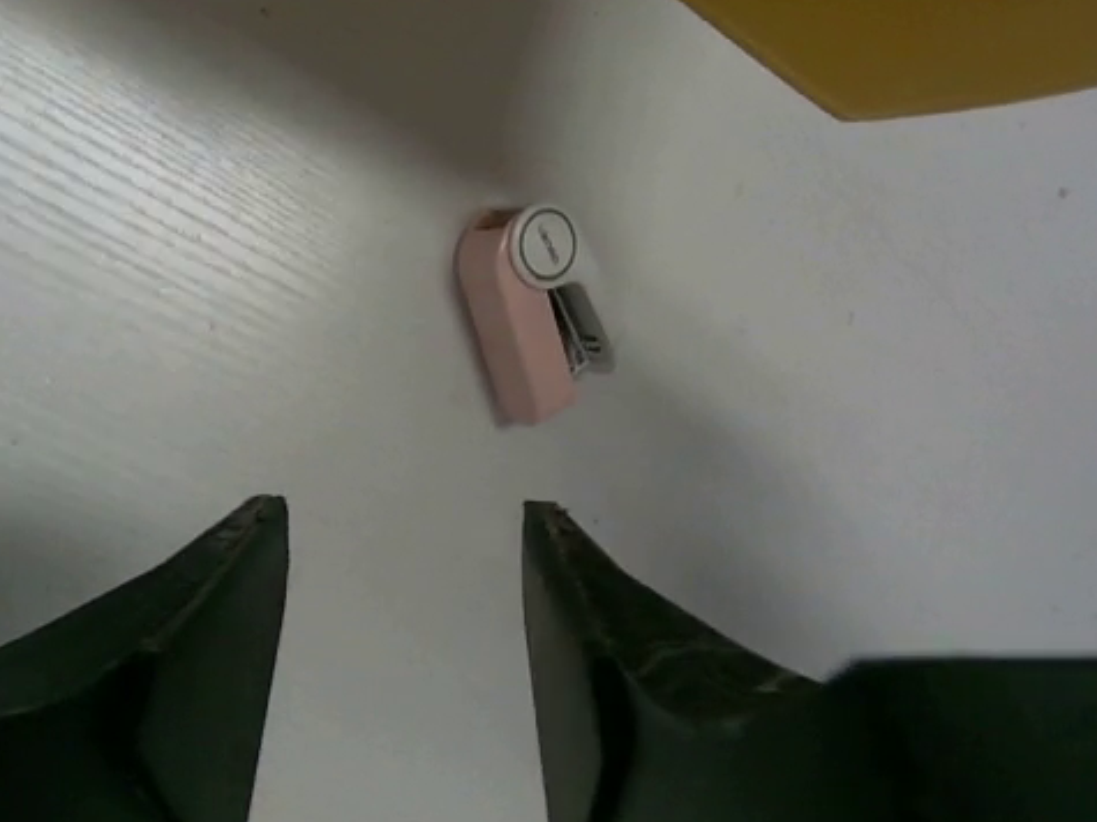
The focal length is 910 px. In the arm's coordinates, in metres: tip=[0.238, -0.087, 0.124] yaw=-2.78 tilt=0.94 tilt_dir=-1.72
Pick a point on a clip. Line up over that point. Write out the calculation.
Clip: at (527, 271)
Going straight down, the gripper lands at: (183, 442)
Gap right in the image ≈ 0.094 m
Gap up in the image ≈ 0.048 m
Image right, in the arm's axes = (cos(yaw), sin(yaw)) = (cos(-2.78), sin(-2.78)) = (-0.935, -0.354)
Image up, in the arm's axes = (-sin(yaw), cos(yaw)) = (0.354, -0.935)
Move = gap right × image right + gap up × image up = 0.094 × (-0.935, -0.354) + 0.048 × (0.354, -0.935) = (-0.071, -0.078) m
Goal = tip + move = (0.238, -0.087) + (-0.071, -0.078) = (0.167, -0.165) m
Distance to move = √((-0.071)² + (-0.078)²) = 0.105 m
Lined up to begin with (within 0.02 m)? 0.105 ≥ 0.02, so no
